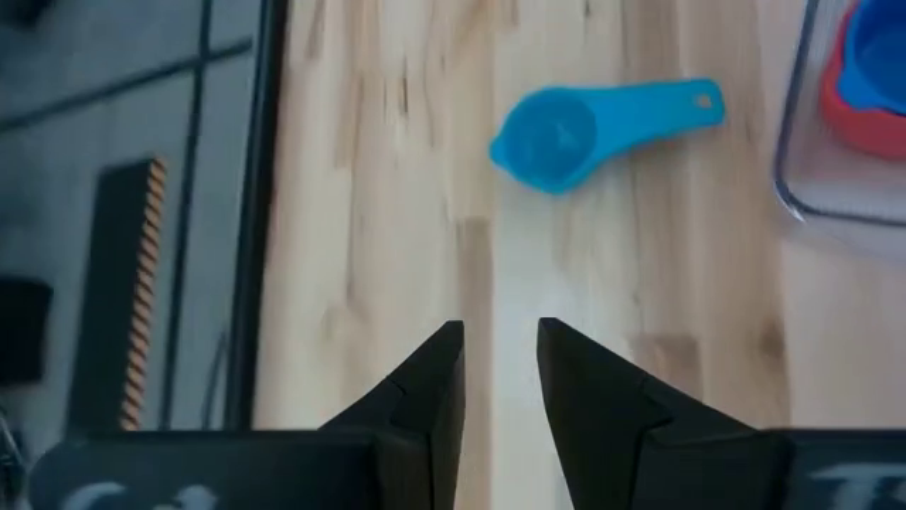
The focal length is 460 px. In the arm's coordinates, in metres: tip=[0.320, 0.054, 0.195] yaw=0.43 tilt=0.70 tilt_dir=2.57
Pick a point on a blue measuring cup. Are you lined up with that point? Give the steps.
Blue measuring cup: pixel (571, 126)
Going straight down, the gripper lands at: (608, 354)
Gap right in the image ≈ -0.009 m
Gap up in the image ≈ 0.147 m
Image right, in the arm's axes = (cos(yaw), sin(yaw)) = (cos(0.43), sin(0.43)) = (0.909, 0.417)
Image up, in the arm's axes = (-sin(yaw), cos(yaw)) = (-0.417, 0.909)
Move = gap right × image right + gap up × image up = -0.009 × (0.909, 0.417) + 0.147 × (-0.417, 0.909) = (-0.069, 0.130) m
Goal = tip + move = (0.320, 0.054) + (-0.069, 0.130) = (0.251, 0.184) m
Distance to move = √((-0.069)² + 0.130²) = 0.147 m
Lined up (within 0.02 m)? 0.147 ≥ 0.02, so no
